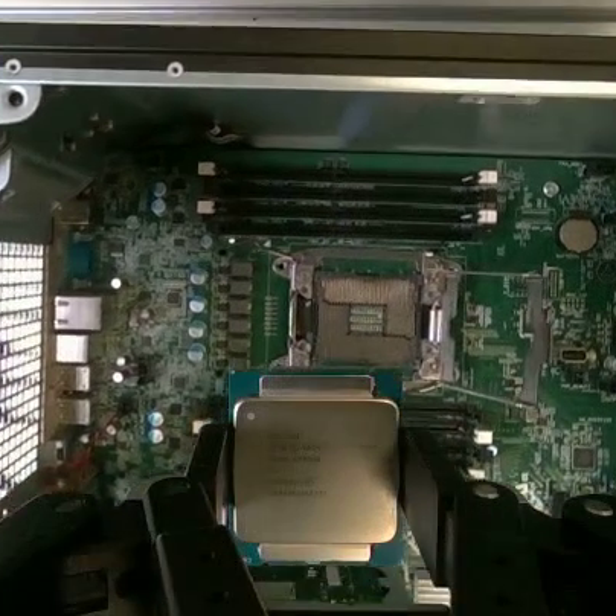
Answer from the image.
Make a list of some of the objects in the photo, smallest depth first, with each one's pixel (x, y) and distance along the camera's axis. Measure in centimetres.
metal CPU socket: [308, 471]; 13.8 cm
metal CPU socket: [360, 319]; 32.4 cm

